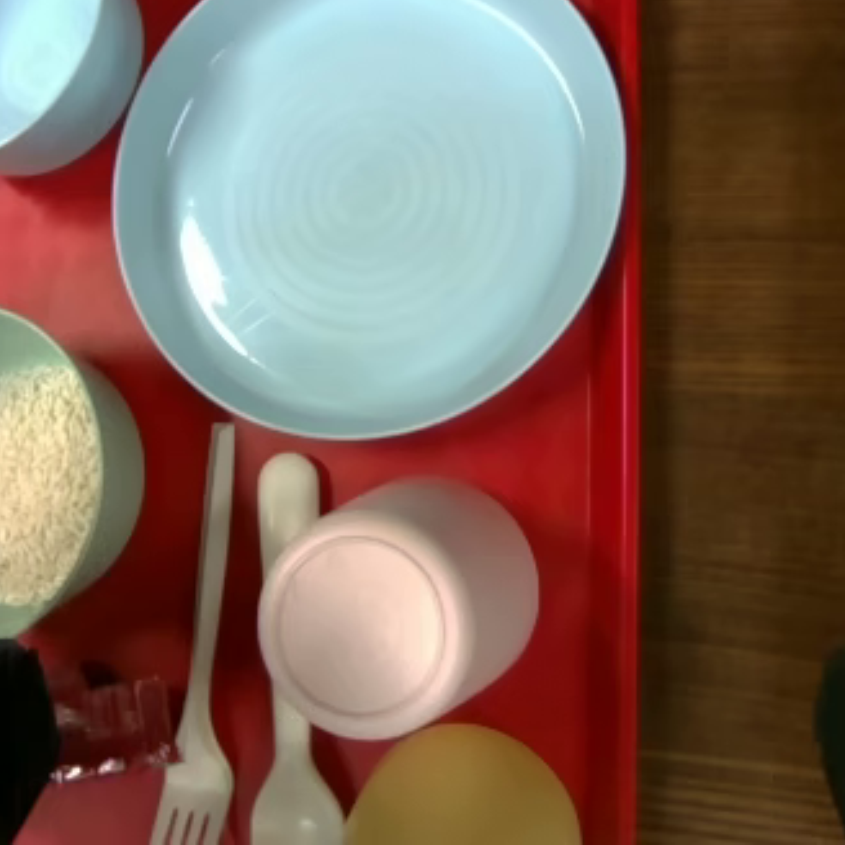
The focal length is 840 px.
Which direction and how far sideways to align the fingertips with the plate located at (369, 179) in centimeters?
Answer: left: 2.5 centimetres
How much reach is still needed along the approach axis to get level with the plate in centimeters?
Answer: roughly 24.0 centimetres
